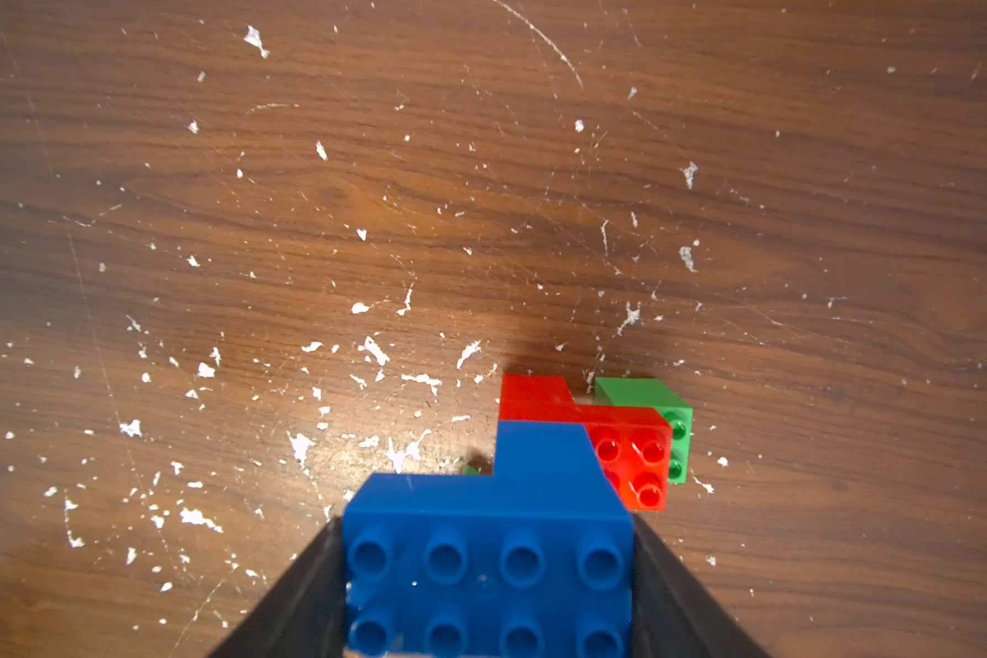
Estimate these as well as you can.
If a scanner read the photo column by column starting from the left, which would it reach first: the oblong blue studded plastic brick at pixel (446, 545) or the green square lego brick at pixel (616, 391)?
the oblong blue studded plastic brick

To bring the green square lego brick at pixel (616, 391) horizontally closer to the oblong blue studded plastic brick at pixel (446, 545), is moving it rightward in the image the wrong way?
yes

Suppose the green square lego brick at pixel (616, 391) and the oblong blue studded plastic brick at pixel (446, 545) traded spots. Would the green square lego brick at pixel (616, 391) then be farther from the camera than the oblong blue studded plastic brick at pixel (446, 545)?
no

